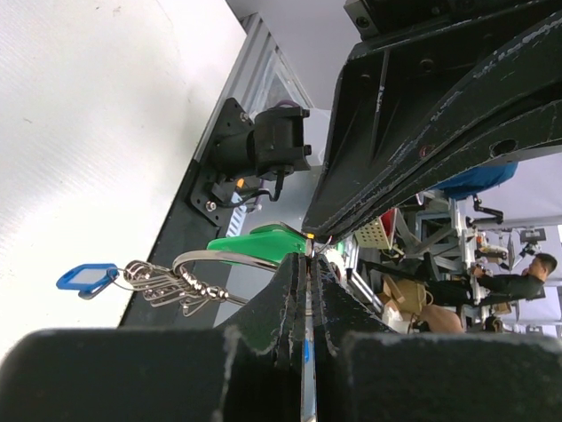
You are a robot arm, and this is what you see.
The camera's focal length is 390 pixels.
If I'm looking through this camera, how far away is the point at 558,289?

The depth is 3.477 meters.

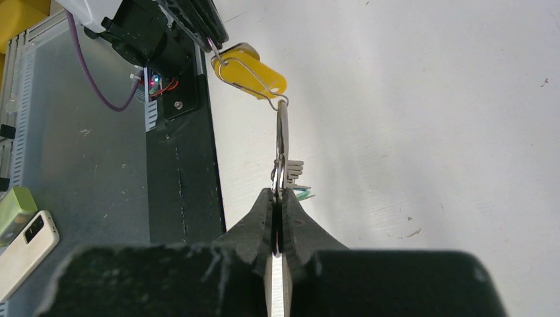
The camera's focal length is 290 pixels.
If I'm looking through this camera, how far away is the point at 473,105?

The depth is 0.326 meters.

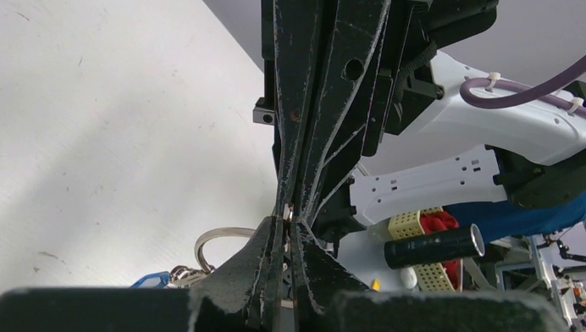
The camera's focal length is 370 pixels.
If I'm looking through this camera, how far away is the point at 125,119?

The depth is 0.459 meters.

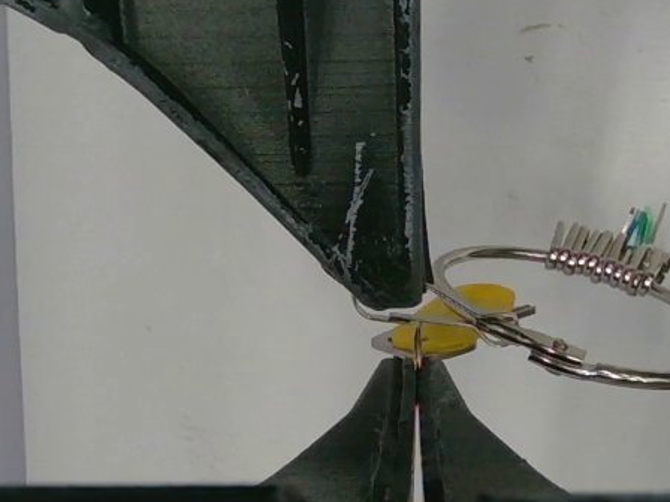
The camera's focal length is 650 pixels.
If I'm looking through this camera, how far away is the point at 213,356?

The depth is 0.551 meters.

